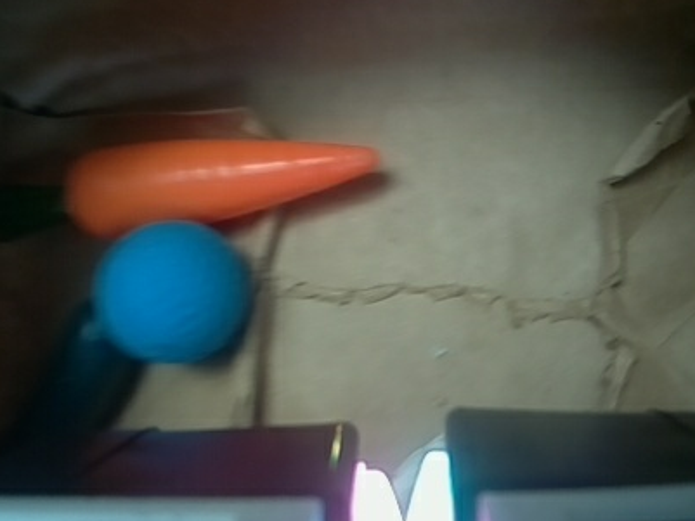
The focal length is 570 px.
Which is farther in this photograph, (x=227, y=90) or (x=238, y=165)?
(x=227, y=90)

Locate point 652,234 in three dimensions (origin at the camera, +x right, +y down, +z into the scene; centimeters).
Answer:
(8.1, -0.7, 14.7)

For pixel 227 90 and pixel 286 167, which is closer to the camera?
pixel 286 167

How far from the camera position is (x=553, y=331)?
0.16 m

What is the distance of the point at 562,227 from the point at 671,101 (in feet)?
0.15

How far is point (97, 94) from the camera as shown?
7.70 inches

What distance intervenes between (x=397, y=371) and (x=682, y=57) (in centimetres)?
12.0

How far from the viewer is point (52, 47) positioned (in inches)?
6.70

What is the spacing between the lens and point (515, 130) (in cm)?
16.5

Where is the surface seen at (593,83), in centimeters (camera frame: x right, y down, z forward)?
(7.0, -5.1, 15.9)

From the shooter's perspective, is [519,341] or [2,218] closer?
[519,341]

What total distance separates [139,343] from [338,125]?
0.284 feet

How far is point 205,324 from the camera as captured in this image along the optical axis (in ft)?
0.50

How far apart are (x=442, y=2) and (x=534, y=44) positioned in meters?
0.03

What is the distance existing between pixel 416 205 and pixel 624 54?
73mm

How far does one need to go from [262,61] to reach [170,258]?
0.241 ft

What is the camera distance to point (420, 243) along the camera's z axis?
0.558 feet

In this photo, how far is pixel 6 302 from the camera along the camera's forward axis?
196 millimetres

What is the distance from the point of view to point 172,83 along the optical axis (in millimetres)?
191

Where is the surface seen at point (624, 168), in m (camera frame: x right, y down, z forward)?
(0.069, -0.023, 0.138)

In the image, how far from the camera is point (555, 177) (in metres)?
0.16
